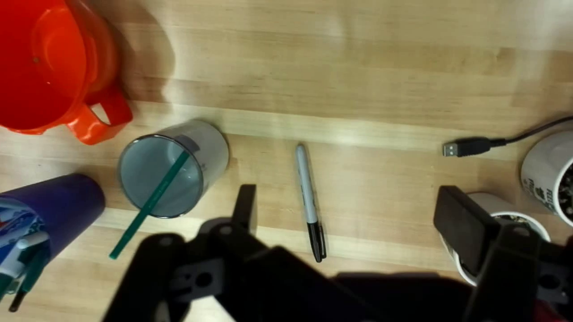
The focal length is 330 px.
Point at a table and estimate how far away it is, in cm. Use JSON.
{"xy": [380, 89], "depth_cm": 32.8}
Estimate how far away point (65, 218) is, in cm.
32.5
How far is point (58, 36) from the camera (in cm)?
34.2
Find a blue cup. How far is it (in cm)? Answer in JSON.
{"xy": [74, 204], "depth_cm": 34.0}
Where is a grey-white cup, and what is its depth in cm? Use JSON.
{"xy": [215, 150], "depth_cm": 31.4}
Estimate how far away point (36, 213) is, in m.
0.299
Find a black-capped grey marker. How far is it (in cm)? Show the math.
Pixel: (309, 201)
Edges: (299, 143), (321, 261)
Size in the image = √((321 - 299)² + (261 - 143)²) = 120 px
Physical size ≈ 13.9 cm
Depth = focal length × physical size / size in the image = 330 × 13.9 / 120 = 38.2 cm
